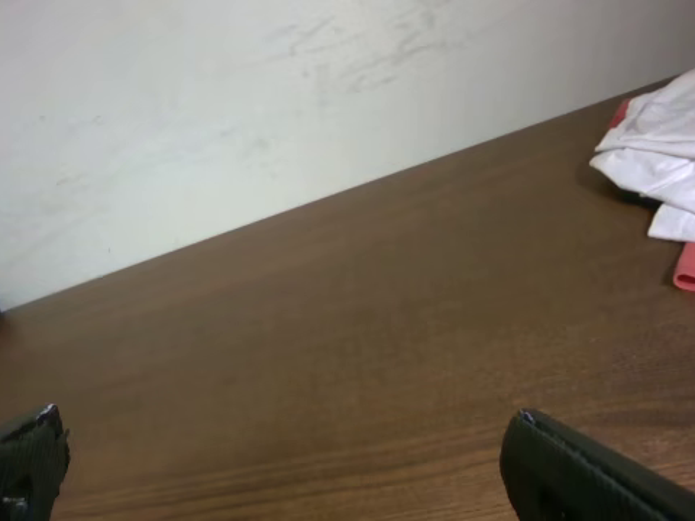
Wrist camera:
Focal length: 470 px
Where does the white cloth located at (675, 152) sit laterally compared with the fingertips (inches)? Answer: 11.8 inches to the right
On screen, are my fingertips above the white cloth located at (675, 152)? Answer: no
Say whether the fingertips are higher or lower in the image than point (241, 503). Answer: higher
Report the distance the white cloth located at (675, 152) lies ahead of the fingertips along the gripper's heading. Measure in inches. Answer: 11.5 inches
